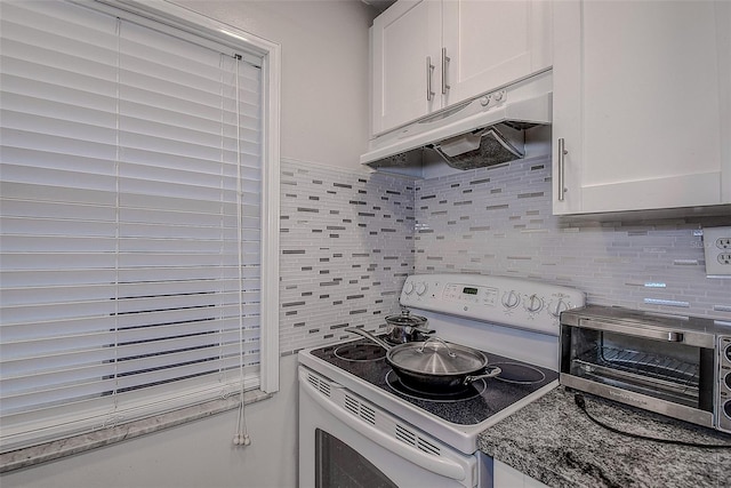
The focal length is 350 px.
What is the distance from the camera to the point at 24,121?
0.94 metres

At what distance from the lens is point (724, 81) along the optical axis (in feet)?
2.27

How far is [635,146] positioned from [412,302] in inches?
41.3

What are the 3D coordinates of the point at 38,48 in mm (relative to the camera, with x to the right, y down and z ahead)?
(-901, -538, 953)

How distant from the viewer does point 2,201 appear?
35.8 inches

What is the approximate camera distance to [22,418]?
3.05ft

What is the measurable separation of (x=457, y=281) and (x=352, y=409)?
698 millimetres

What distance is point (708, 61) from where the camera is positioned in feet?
2.33

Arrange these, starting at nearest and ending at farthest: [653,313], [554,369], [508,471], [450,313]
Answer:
[508,471] < [653,313] < [554,369] < [450,313]

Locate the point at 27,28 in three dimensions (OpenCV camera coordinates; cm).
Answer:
(-92, -59, 94)

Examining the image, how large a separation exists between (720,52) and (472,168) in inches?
33.2

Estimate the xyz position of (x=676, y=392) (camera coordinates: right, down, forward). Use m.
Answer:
(0.74, 0.36, 0.83)

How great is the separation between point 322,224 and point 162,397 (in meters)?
0.82

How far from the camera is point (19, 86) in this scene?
93 cm

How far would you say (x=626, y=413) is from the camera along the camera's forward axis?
0.85 metres

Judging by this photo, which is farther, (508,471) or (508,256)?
(508,256)

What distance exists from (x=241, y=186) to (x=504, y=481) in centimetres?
118

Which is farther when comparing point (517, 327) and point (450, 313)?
point (450, 313)

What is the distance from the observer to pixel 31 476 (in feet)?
2.95

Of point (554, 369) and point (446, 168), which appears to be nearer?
point (554, 369)

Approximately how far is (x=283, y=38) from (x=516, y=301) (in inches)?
52.5

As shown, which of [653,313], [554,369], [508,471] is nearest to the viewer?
[508,471]

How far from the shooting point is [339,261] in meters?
1.51
